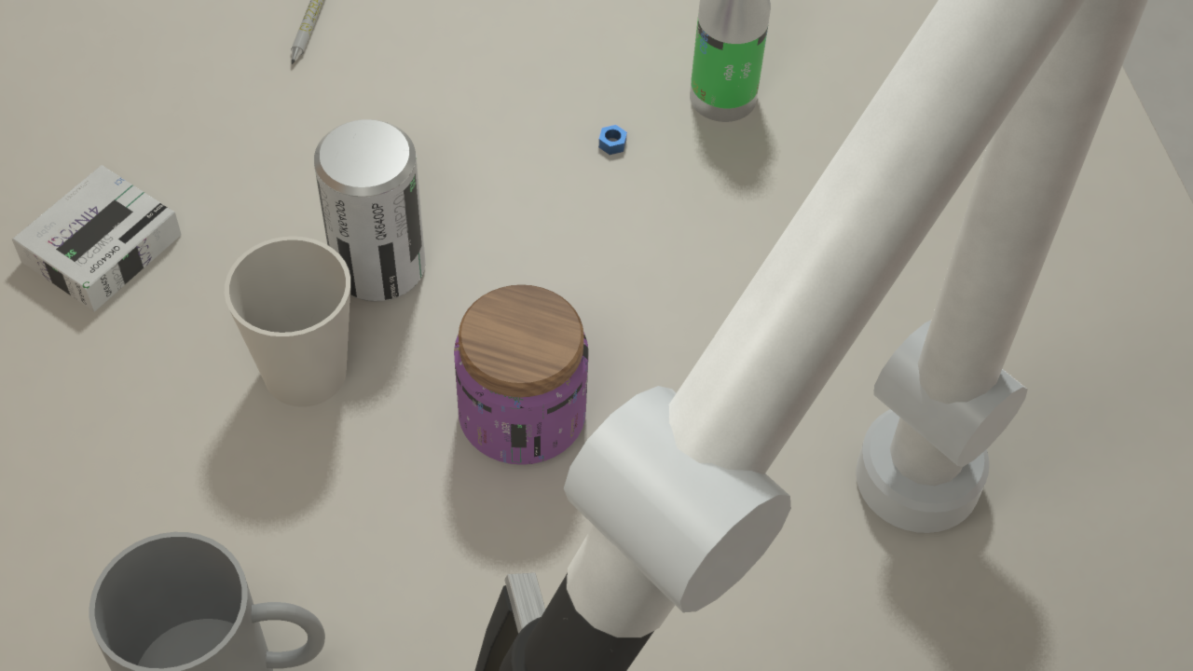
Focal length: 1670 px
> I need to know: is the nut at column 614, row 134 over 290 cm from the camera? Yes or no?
No
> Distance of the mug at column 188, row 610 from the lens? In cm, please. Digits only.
100.9
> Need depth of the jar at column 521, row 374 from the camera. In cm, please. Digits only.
102.2
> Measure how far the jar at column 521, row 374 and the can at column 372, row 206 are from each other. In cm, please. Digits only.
15.6
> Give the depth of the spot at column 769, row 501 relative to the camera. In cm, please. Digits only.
64.1
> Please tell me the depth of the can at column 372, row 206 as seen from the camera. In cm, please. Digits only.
107.7
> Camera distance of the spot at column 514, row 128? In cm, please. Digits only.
126.3
